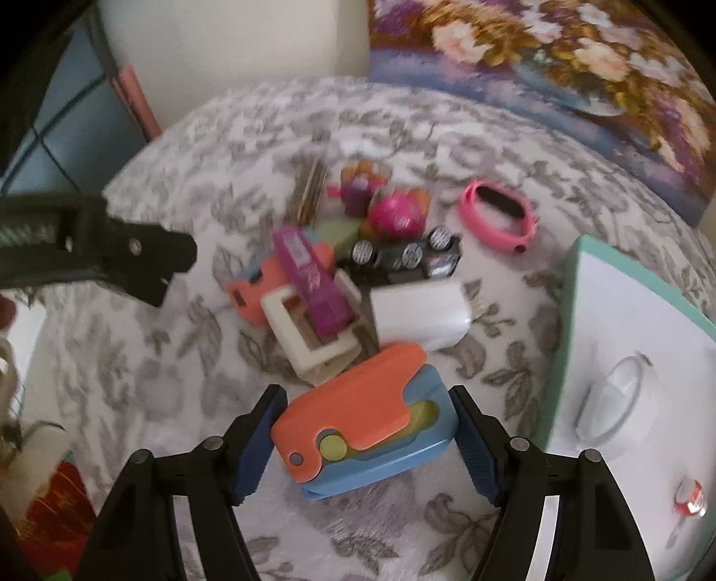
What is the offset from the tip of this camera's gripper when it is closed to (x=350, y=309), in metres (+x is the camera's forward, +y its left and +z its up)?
(0.004, 0.007, 0.039)

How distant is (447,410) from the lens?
95 millimetres

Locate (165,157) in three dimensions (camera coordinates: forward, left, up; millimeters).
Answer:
(346, 364, 292)

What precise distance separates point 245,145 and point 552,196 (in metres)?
0.358

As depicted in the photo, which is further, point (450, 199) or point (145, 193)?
point (145, 193)

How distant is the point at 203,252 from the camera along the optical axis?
0.680 feet

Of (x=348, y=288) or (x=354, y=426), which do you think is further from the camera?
(x=348, y=288)

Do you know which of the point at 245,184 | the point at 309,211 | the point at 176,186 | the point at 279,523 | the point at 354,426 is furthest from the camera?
the point at 176,186

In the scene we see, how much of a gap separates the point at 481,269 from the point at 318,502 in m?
0.170

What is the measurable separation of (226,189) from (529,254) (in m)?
0.289

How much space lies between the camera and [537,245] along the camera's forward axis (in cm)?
16.8

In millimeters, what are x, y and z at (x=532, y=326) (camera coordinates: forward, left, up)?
(145, -104, -7)

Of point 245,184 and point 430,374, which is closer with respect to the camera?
point 430,374

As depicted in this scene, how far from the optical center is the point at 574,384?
12.3 centimetres

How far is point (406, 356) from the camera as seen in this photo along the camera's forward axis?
0.104 m

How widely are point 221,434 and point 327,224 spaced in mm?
157

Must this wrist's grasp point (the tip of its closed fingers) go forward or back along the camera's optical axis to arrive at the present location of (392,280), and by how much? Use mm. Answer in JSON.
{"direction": "forward", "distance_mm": 19}

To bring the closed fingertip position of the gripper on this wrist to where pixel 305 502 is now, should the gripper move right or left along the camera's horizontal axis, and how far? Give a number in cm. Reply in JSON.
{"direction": "left", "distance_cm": 3.2}

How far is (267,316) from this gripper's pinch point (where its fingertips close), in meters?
0.064

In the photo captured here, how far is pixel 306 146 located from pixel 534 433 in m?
0.323

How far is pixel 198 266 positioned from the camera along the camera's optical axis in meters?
0.200

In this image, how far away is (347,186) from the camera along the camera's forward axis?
17.1 cm

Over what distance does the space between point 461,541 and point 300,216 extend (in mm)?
224

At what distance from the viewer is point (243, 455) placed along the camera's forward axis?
68 mm

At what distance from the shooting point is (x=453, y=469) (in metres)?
0.120

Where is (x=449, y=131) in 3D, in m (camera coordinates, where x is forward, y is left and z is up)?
(0.243, -0.095, 0.203)

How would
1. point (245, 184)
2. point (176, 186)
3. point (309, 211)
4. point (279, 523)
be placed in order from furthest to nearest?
point (176, 186)
point (245, 184)
point (309, 211)
point (279, 523)
